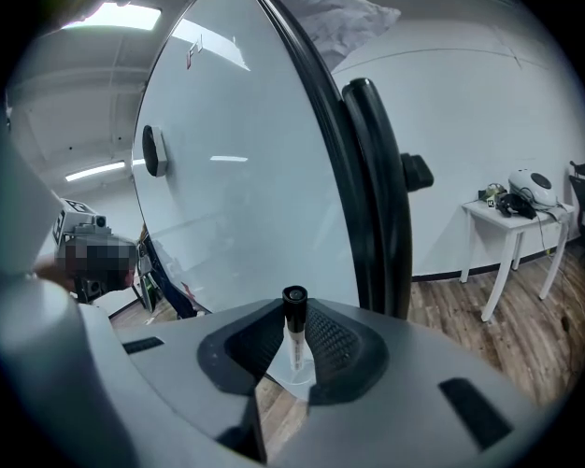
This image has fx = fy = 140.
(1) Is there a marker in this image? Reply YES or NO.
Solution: YES
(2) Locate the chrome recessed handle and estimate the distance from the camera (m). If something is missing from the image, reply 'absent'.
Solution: absent
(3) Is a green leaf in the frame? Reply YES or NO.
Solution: NO
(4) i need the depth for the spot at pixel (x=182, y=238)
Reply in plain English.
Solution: The distance from the camera to the spot at pixel (x=182, y=238) is 0.286 meters.
